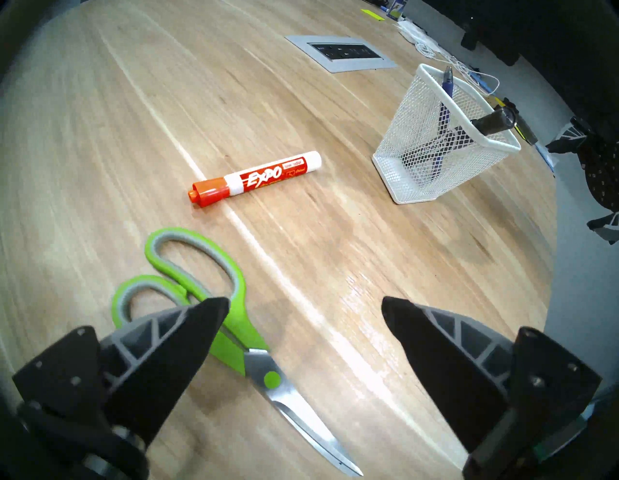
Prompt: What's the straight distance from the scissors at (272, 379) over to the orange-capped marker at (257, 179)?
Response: Somewhere around 143mm.

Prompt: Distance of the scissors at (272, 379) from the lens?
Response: 134mm, roughly.

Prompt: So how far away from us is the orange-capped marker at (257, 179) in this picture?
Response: 186mm, roughly.

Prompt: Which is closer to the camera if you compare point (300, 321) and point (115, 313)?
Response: The nearer one is point (115, 313).

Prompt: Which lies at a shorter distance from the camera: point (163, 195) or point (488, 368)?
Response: Point (488, 368) is closer.

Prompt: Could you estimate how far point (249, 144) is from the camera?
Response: That's 220mm.

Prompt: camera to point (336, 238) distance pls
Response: Approximately 206mm.

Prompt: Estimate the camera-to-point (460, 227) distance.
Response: Its depth is about 276mm.

